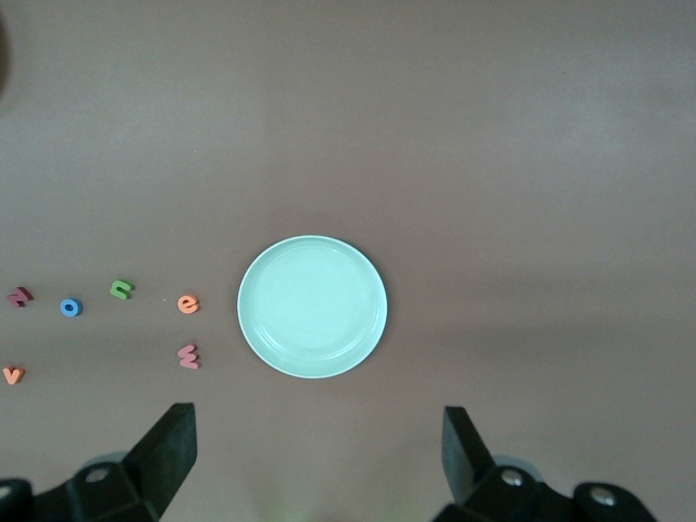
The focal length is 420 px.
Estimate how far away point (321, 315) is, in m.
0.58
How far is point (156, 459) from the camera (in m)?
0.12
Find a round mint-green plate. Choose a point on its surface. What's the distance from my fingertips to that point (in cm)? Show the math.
Where the fingertips would meet: pixel (322, 415), depth ≈ 16.4 cm
Round mint-green plate: pixel (312, 296), depth ≈ 57.7 cm
Ahead = object depth - fingertip depth = 57.7 - 16.4 = 41.3 cm
Right of the fingertips ≈ -4.1 cm
Down from the fingertips ≈ -1.4 cm
Straight-line distance = √(ahead² + right² + down²) = √(41.3² + (-4.1)² + (-1.4)²) = 41.5 cm
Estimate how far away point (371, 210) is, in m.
0.56
